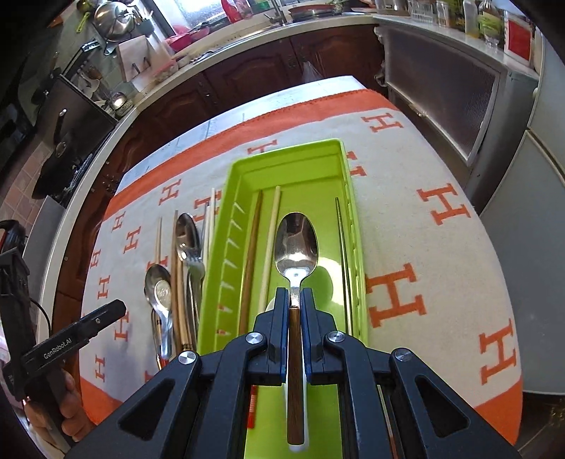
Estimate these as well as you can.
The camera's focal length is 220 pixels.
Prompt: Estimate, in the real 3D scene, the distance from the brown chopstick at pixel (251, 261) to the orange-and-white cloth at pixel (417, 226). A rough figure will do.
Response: about 0.16 m

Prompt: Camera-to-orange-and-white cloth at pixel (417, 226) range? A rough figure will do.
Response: about 0.17 m

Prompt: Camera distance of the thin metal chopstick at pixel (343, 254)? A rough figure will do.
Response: about 0.18 m

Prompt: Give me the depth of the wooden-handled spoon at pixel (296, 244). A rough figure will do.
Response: about 0.14 m

